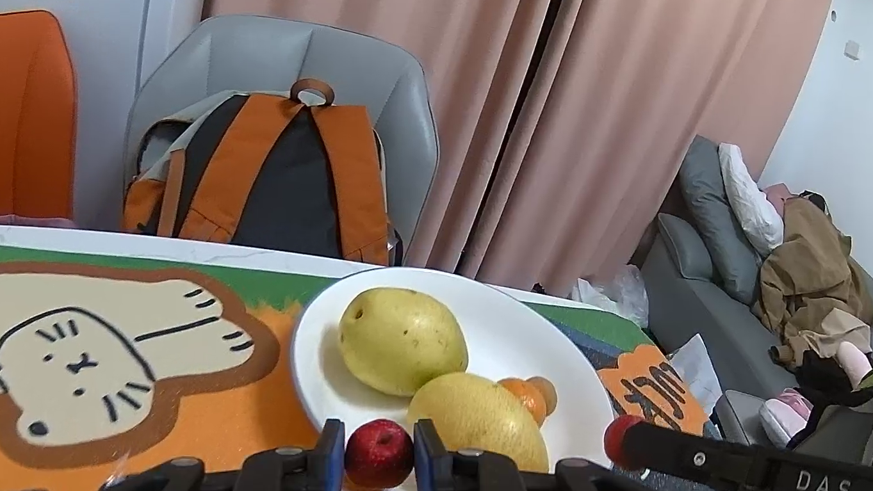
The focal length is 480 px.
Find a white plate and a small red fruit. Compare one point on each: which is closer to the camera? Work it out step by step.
White plate: at (508, 337), depth ≈ 34.2 cm
Small red fruit: at (380, 449), depth ≈ 12.7 cm
Compare the depths: 12.7 < 34.2
Closer to the camera: small red fruit
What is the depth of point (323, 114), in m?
0.618
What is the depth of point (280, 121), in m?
0.602
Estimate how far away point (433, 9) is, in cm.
115.1
